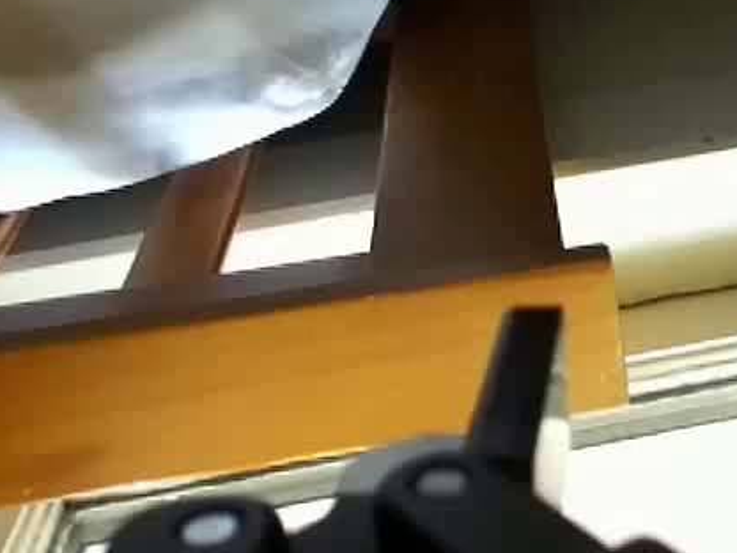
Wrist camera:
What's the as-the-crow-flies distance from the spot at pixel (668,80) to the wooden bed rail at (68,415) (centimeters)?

38.9 cm

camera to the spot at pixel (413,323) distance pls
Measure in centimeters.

46.4 cm

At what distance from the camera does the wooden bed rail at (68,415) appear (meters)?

0.489 m

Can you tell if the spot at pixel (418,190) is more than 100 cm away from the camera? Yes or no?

no

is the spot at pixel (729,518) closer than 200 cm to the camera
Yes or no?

yes

